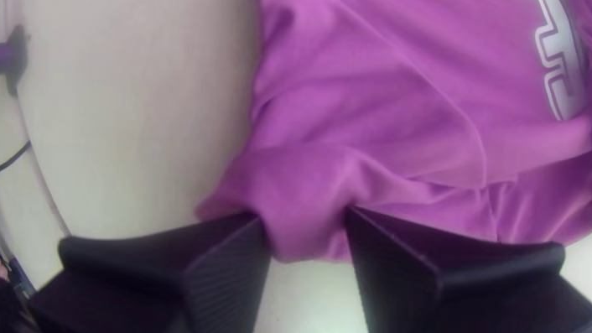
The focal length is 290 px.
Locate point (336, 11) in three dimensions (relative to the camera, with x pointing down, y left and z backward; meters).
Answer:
(-0.060, -0.015, -0.099)

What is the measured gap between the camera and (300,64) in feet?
0.335

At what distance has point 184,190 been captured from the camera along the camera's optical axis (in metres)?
0.150

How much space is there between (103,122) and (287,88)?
0.403ft

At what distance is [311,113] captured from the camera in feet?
0.339

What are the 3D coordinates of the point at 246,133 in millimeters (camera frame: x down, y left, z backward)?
(-15, 23, -133)

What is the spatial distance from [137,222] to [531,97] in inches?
9.13

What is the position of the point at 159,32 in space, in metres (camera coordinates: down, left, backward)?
(-0.067, 0.071, -0.125)

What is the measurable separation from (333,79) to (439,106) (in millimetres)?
42

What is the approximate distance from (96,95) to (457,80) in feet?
0.635

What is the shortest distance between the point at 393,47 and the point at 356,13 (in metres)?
0.020

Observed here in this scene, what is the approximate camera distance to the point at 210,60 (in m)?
0.125

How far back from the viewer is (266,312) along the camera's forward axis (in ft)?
0.556

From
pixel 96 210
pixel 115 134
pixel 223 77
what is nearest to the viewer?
pixel 223 77

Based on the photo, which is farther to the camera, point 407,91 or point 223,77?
point 223,77

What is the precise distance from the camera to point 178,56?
12.7cm

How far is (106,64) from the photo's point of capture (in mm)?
135

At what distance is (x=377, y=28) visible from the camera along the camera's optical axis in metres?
0.101

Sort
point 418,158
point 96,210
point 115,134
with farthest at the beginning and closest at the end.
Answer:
point 96,210 → point 115,134 → point 418,158

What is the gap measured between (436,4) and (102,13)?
18.0cm

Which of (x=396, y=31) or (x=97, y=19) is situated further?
(x=97, y=19)

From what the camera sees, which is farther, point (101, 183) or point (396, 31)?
point (101, 183)

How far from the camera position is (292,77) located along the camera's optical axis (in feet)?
0.339
